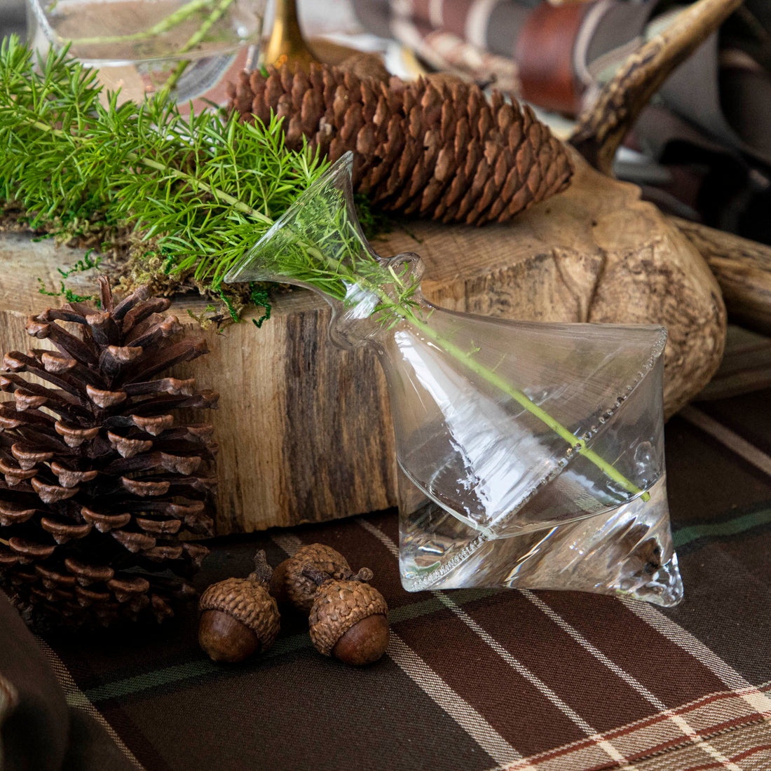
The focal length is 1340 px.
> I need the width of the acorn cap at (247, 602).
1.9 cm
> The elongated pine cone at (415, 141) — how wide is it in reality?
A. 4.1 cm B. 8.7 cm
A. 4.1 cm
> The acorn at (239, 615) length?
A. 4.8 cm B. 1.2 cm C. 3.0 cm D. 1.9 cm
C. 3.0 cm
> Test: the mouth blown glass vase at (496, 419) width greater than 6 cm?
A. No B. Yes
B. Yes
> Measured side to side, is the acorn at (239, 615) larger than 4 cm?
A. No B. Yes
A. No
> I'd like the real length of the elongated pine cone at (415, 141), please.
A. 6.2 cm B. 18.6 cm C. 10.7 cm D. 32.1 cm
C. 10.7 cm
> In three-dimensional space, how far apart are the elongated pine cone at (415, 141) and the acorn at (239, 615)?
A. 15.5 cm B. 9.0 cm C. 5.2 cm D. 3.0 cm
A. 15.5 cm
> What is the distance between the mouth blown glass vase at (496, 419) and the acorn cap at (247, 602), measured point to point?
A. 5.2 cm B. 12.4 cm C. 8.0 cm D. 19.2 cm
C. 8.0 cm
